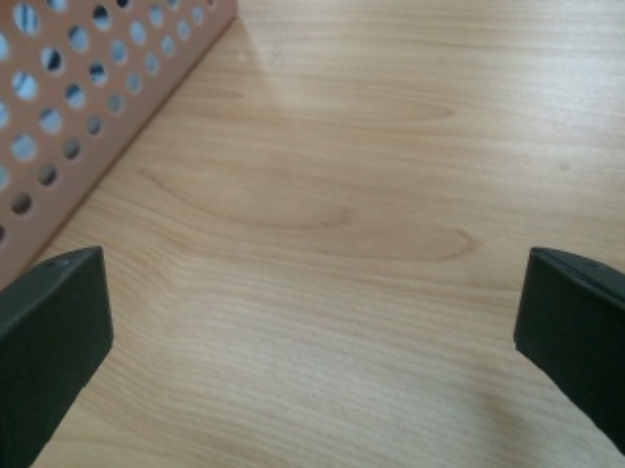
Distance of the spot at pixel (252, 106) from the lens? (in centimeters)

20.0 cm.

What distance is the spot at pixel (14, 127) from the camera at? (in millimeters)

139 mm.

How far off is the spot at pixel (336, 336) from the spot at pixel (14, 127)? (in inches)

5.2 in.

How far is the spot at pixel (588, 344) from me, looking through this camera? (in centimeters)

7.4 cm.

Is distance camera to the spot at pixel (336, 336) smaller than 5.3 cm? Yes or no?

No.

